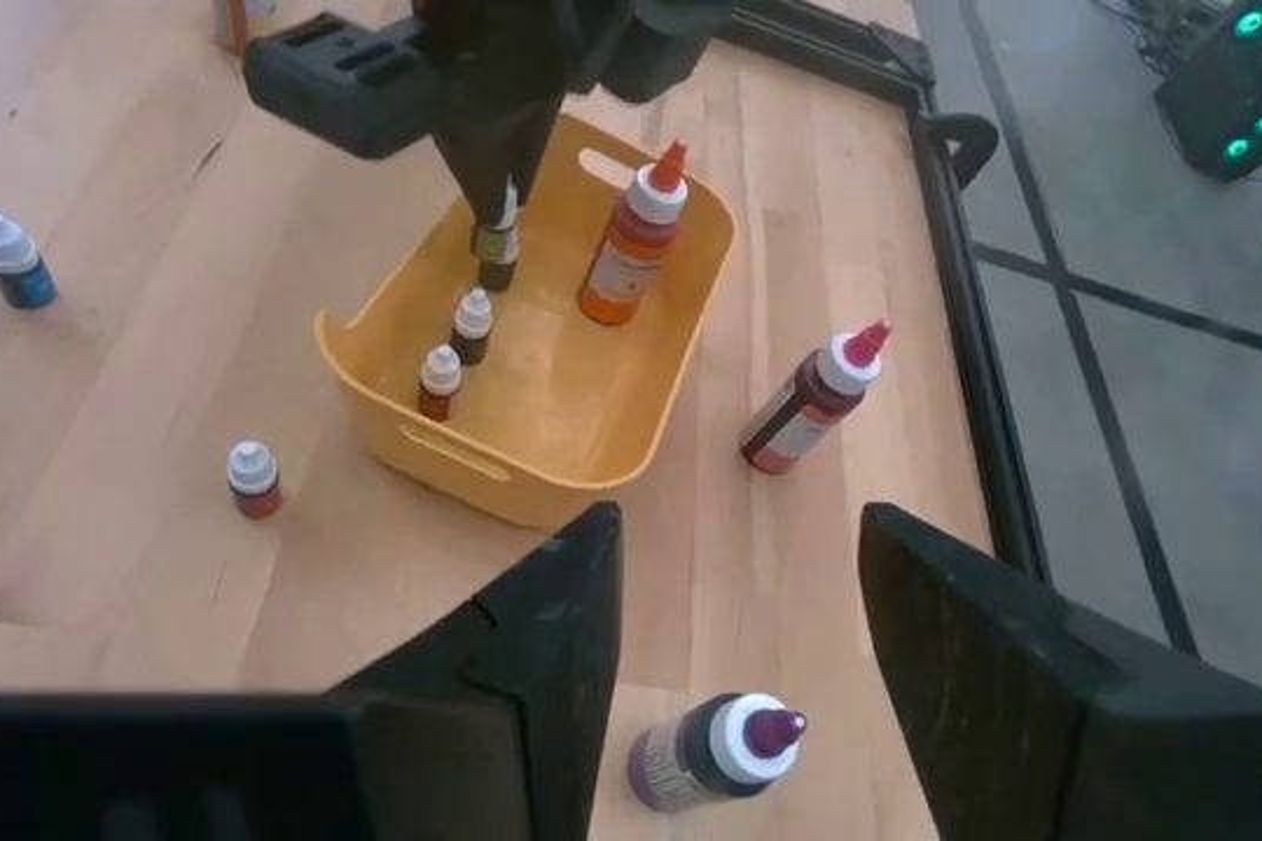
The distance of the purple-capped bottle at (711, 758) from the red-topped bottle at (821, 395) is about 17.9 centimeters.
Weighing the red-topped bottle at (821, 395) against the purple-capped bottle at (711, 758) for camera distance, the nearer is the purple-capped bottle.
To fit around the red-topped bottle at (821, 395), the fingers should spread 3.1 centimeters.
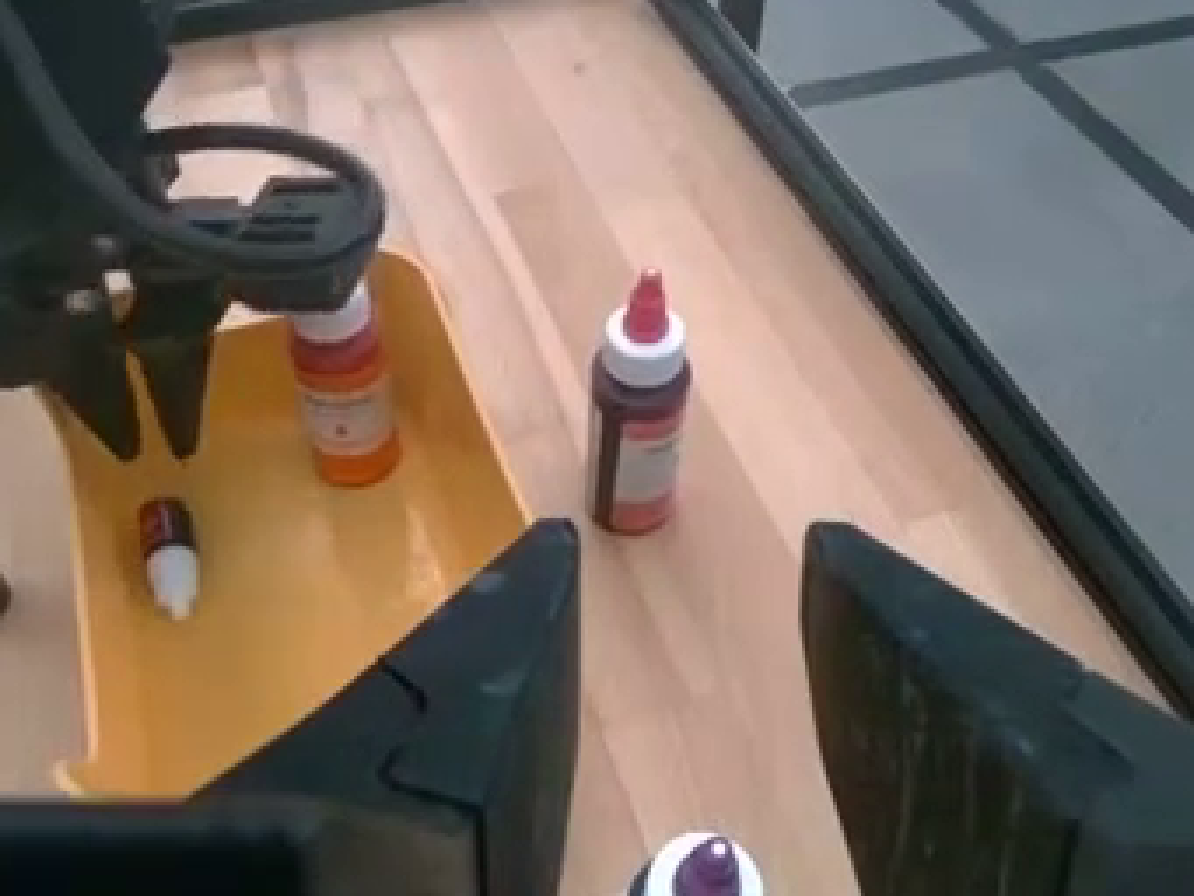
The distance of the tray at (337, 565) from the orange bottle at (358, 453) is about 4.3 centimeters.
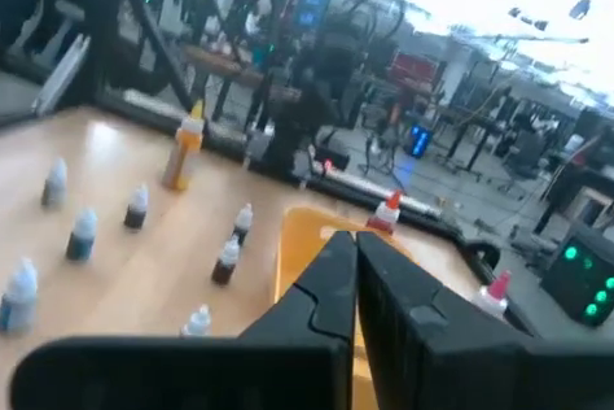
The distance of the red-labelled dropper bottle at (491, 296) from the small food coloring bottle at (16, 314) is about 37.8 centimeters.
